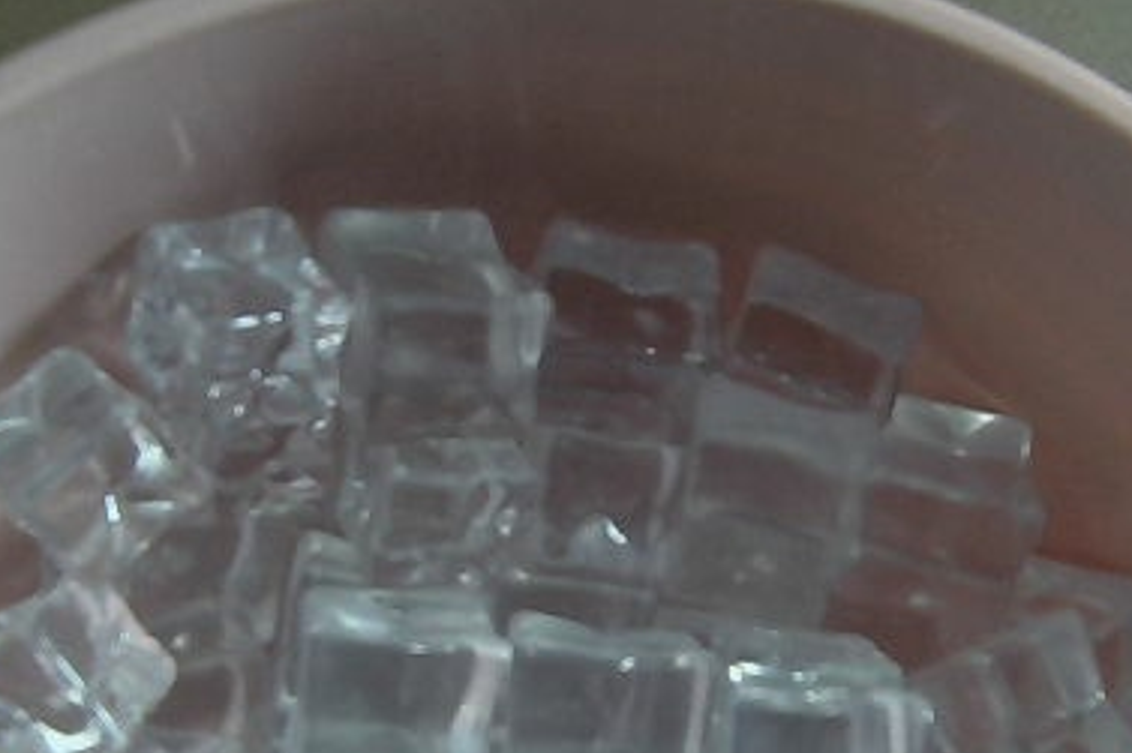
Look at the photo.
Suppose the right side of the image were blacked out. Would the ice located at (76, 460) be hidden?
No
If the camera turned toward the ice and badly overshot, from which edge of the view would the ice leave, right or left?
Right
